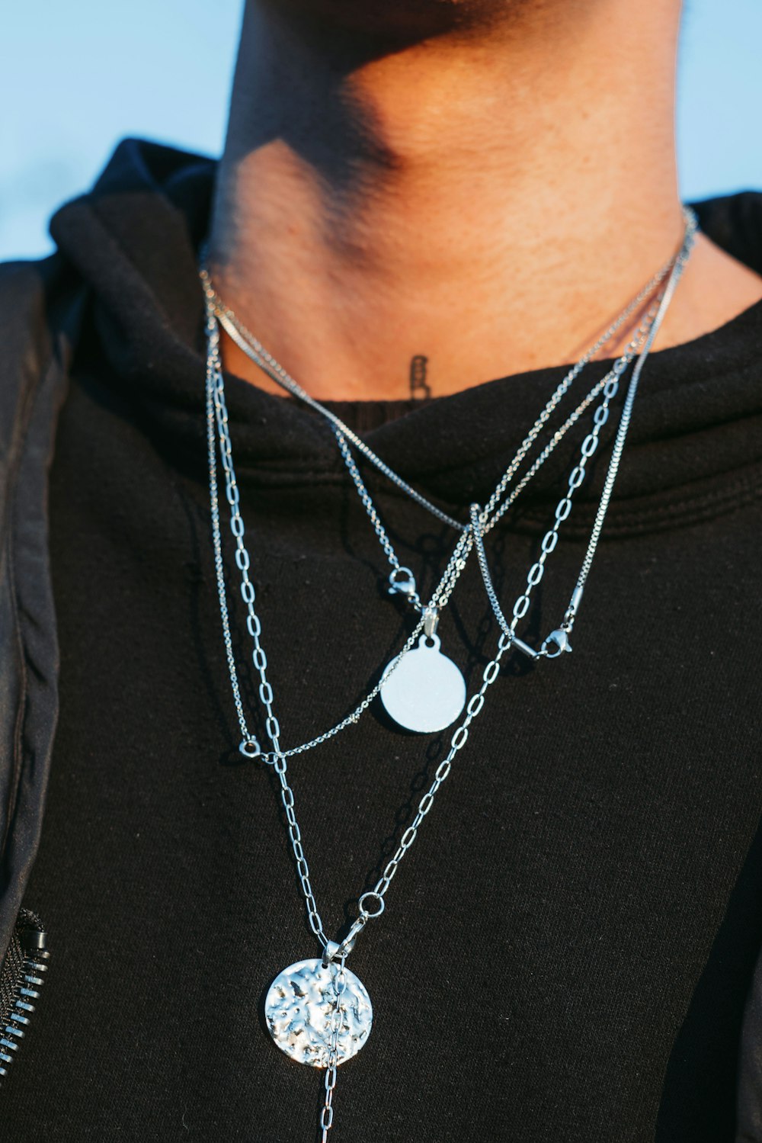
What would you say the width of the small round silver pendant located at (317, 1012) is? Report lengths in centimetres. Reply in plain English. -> The small round silver pendant located at (317, 1012) is approximately 2.8 centimetres in width.
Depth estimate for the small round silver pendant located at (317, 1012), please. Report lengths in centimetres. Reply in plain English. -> Looking through the camera, the small round silver pendant located at (317, 1012) is about 42.7 centimetres away.
